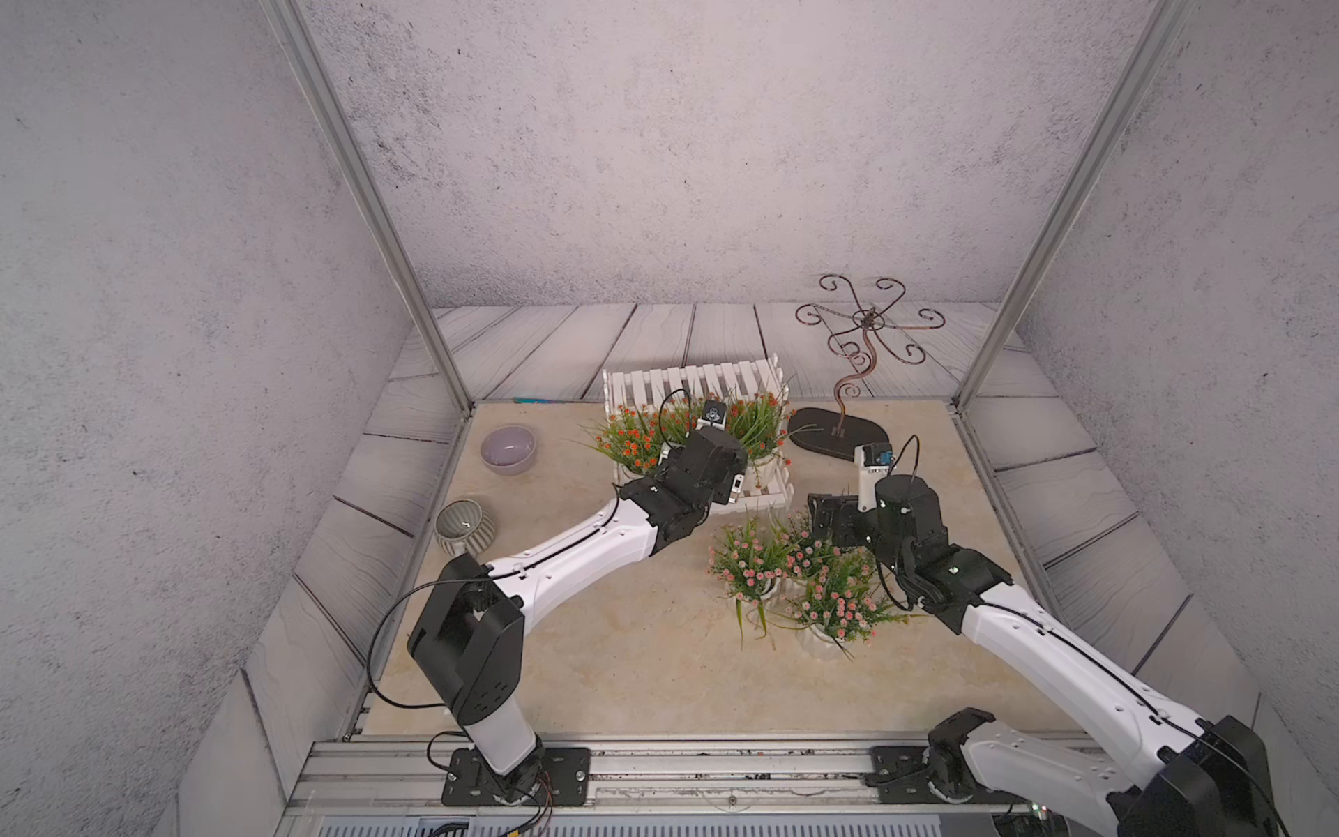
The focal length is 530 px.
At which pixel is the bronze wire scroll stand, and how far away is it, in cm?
(870, 321), 92.3 cm
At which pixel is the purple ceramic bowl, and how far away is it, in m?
(505, 449), 1.103 m
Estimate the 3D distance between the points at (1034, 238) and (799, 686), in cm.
89.5
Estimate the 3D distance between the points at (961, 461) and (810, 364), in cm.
38.3
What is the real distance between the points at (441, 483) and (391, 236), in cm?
50.2
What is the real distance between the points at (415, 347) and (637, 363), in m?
0.46
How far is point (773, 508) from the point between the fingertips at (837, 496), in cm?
10.0
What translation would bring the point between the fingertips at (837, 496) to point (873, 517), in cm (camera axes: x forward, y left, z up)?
-12.5, -1.2, -1.5
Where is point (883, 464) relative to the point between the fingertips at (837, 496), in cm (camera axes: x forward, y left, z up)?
-12.6, -2.5, 5.6
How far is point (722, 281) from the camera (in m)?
1.04
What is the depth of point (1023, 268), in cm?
99.9
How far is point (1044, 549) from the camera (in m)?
1.00
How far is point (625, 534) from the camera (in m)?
0.55
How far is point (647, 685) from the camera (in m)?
0.83
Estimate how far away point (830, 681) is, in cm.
83.5
